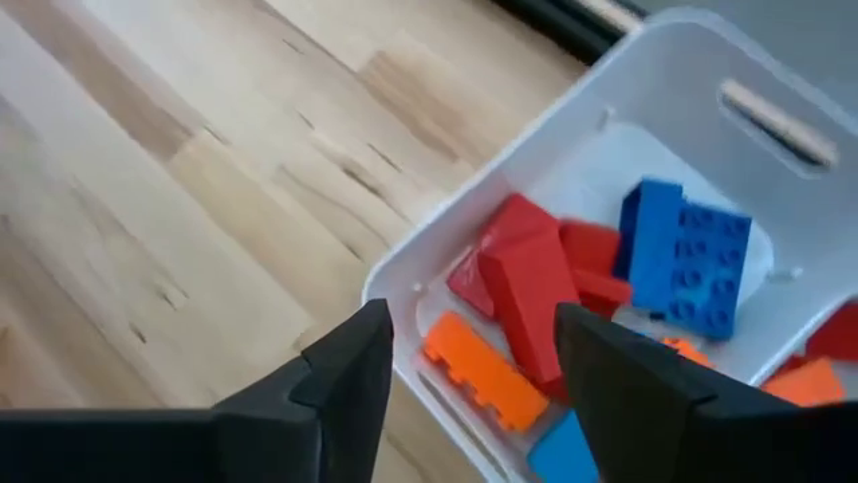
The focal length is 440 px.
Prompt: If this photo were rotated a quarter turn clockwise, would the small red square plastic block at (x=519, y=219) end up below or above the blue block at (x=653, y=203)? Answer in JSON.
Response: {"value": "above"}

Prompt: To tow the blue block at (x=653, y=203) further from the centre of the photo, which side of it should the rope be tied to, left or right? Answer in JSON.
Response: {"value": "right"}

